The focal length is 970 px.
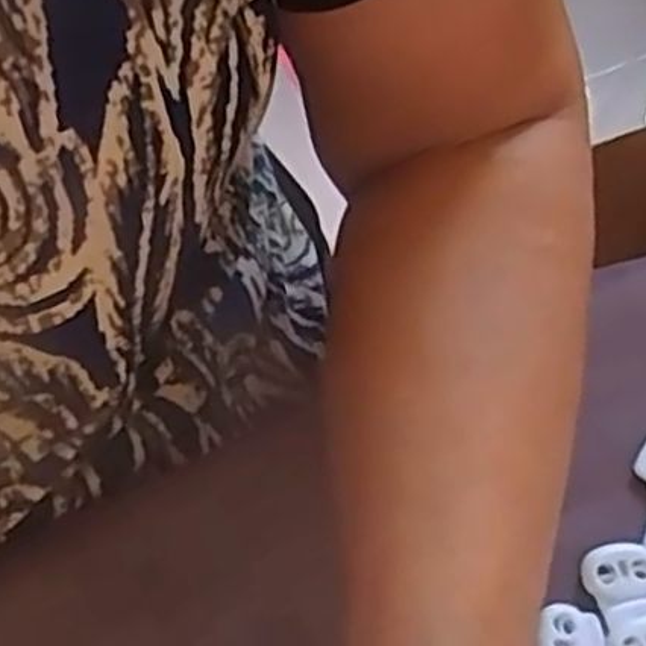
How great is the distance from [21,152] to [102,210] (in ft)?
0.081

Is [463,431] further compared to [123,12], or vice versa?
[463,431]

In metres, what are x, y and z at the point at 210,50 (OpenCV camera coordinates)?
(-0.024, -0.057, 0.199)

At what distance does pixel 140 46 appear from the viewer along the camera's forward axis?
18.9 centimetres

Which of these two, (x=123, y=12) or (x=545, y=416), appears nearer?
(x=123, y=12)

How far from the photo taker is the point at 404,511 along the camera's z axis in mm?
231

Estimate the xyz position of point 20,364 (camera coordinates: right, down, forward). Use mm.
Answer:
(-72, 10, 231)

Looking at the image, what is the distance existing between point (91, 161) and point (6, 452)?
0.308ft

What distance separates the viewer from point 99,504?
0.301 meters

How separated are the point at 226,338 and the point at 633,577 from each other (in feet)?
0.495

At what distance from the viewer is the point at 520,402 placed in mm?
256

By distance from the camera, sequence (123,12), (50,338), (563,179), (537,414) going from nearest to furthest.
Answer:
(123,12) → (50,338) → (537,414) → (563,179)

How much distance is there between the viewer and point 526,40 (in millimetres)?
276

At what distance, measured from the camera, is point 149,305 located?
0.243m

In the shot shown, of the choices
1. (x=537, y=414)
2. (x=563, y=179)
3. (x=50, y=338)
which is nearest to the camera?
(x=50, y=338)

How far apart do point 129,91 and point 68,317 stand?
0.059m

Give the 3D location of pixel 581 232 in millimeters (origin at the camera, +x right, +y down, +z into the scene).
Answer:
(78, -27, 288)

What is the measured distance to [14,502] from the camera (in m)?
0.257

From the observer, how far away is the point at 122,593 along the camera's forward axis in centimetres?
28.2

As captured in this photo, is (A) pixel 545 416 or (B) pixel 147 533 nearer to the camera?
(A) pixel 545 416

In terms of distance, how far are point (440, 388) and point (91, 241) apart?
9.5 centimetres

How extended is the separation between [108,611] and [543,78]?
0.662 ft

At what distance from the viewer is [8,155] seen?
184mm
